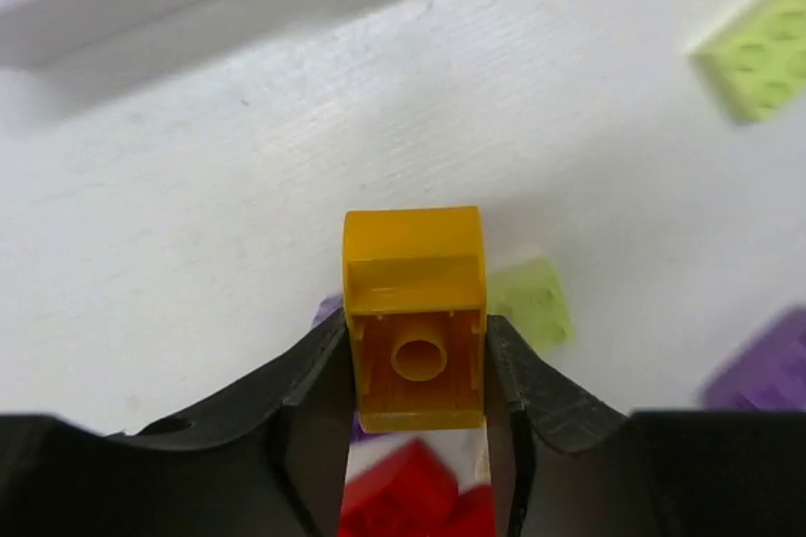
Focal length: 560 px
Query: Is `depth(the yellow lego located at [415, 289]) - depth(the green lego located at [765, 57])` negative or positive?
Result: negative
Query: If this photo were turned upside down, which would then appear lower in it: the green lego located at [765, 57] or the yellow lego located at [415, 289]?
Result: the green lego
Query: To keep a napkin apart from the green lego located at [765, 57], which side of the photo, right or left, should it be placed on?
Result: left
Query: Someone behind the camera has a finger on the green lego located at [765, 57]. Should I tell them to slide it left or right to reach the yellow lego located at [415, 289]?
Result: left
